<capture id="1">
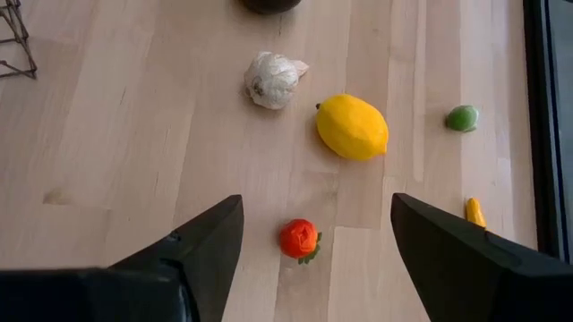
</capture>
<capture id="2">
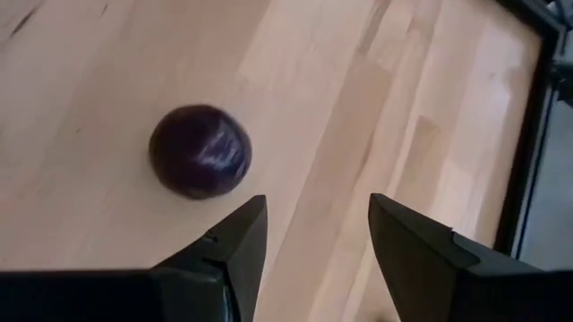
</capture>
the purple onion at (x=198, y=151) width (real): 0.068 meters
